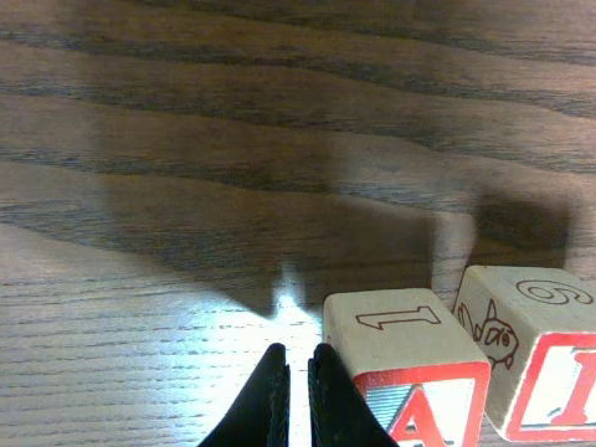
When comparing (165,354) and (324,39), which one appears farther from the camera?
(165,354)

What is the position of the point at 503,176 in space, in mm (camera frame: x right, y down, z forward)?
(51, -12, 100)

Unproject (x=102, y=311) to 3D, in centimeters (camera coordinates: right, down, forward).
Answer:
(-4.9, 2.2, 10.0)

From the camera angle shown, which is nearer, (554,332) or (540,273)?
(554,332)

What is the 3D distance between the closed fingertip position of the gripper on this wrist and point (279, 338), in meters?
0.014

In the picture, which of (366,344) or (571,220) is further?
(571,220)

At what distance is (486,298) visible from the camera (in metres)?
0.097

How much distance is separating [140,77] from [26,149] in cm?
2.9

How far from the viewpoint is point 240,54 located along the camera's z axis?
0.083 metres

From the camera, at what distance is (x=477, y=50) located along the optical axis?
8.8 centimetres

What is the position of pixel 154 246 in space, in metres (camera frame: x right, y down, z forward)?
(-0.034, 0.005, 0.095)

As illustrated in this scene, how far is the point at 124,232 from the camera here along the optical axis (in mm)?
94

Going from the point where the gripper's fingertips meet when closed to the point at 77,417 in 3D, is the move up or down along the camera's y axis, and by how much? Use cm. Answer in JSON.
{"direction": "down", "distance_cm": 2.0}

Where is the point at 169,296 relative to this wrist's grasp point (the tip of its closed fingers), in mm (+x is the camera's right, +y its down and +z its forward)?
(-31, -16, 5)

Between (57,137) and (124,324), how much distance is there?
0.048 meters

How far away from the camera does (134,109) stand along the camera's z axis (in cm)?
8.4

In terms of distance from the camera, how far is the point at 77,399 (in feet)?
0.354

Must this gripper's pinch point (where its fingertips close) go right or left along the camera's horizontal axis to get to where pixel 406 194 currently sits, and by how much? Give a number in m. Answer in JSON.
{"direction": "right", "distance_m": 0.028}

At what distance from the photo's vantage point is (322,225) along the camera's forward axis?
0.099 metres

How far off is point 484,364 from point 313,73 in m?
0.070

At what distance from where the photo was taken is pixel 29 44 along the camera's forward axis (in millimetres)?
78

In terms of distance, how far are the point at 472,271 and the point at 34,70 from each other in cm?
11.0

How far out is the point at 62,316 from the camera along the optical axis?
0.325 ft

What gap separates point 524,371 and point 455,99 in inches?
2.38
